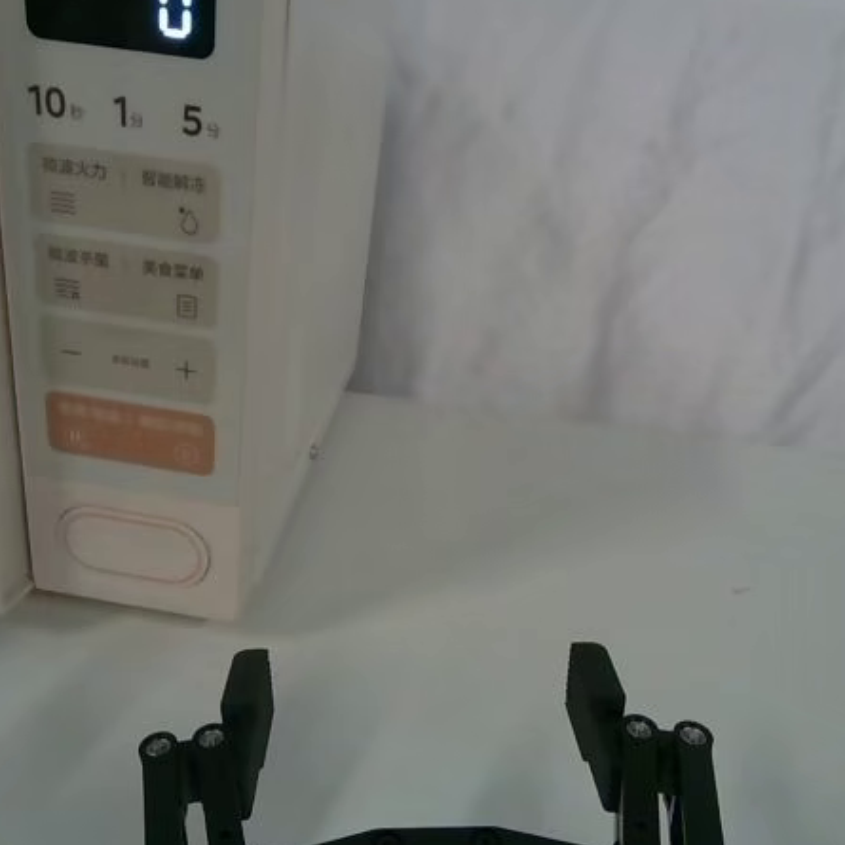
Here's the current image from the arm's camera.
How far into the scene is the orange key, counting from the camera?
about 25.1 centimetres
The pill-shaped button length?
about 5.3 centimetres
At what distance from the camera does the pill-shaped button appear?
about 27.0 centimetres
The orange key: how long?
about 5.7 centimetres
